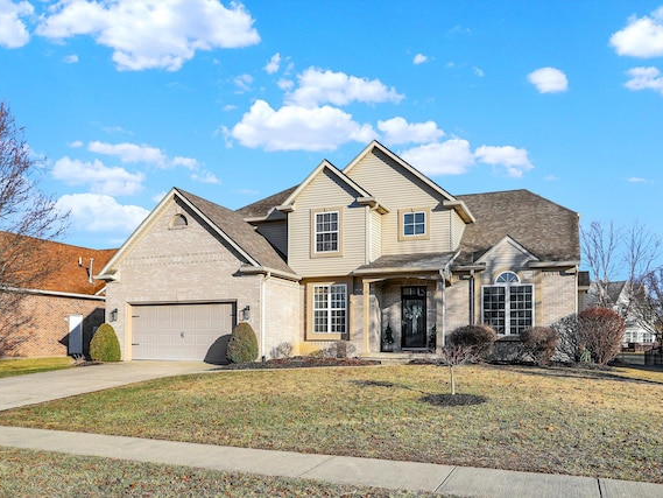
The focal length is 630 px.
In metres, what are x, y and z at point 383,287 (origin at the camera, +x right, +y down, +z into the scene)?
(2.14, 1.57, 25.58)

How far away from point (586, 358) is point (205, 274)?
1407cm

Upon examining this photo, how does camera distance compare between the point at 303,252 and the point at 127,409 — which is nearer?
the point at 127,409

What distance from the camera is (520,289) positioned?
77.1ft

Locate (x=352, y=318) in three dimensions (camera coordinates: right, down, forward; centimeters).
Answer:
(82, 274, 2460)

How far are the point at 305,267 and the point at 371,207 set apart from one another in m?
3.62

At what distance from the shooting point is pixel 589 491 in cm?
702

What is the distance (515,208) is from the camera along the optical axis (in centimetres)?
2773

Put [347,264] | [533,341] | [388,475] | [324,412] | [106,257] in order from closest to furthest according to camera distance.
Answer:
[388,475], [324,412], [533,341], [347,264], [106,257]

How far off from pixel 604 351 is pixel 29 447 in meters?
17.8

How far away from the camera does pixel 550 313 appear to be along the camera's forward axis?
75.3ft

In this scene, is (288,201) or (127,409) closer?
(127,409)

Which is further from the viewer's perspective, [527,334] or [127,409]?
[527,334]

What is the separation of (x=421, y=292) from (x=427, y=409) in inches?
523

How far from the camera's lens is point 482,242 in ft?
84.7

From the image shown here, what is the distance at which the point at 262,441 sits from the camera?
9955 mm

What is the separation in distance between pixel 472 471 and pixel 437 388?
21.8 ft

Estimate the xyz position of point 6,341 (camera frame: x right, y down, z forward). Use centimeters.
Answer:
(-1414, 400, 2746)

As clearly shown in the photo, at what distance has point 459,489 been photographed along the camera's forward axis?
23.4 feet

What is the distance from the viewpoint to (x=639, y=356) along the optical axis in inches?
1399

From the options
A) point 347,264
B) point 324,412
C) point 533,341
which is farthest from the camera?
point 347,264

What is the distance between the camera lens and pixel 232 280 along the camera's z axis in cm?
2355

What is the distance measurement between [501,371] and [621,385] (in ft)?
11.2
